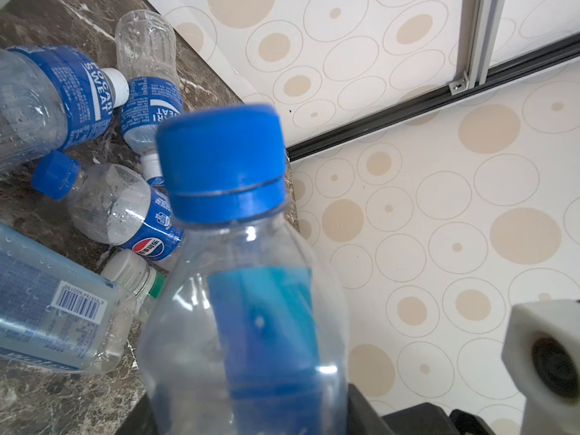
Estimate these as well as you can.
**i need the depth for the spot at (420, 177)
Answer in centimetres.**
74.1 cm.

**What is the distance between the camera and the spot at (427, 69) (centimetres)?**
67.9 cm.

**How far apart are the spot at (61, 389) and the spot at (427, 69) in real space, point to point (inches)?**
30.4 in.

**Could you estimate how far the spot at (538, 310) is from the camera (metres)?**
0.119 m.

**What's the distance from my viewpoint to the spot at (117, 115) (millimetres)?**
292 mm.

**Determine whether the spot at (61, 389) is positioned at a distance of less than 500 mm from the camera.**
Yes.

